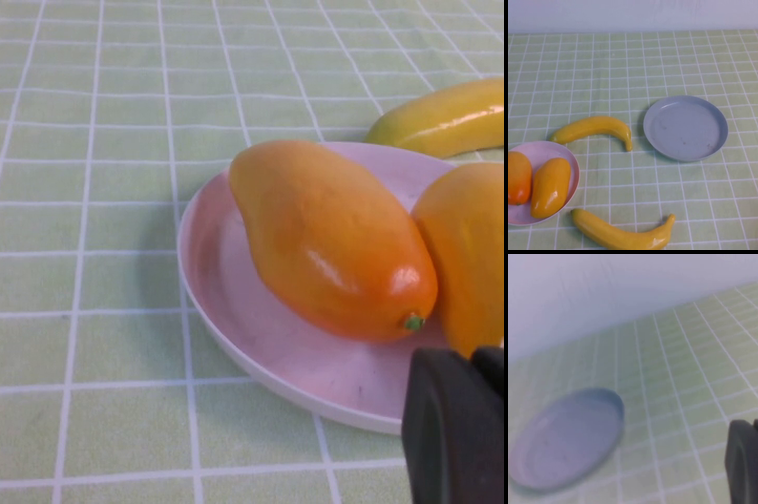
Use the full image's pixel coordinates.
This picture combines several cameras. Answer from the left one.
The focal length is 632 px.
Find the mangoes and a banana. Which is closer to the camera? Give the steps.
Mangoes: at (329, 247), depth ~ 23.9 cm
Banana: at (476, 110), depth ~ 38.8 cm
Depths: 23.9 < 38.8
Answer: mangoes
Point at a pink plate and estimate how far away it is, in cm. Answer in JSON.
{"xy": [234, 304], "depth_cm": 29.1}
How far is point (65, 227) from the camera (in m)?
0.33
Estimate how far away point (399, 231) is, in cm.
24.7
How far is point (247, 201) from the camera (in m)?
0.28
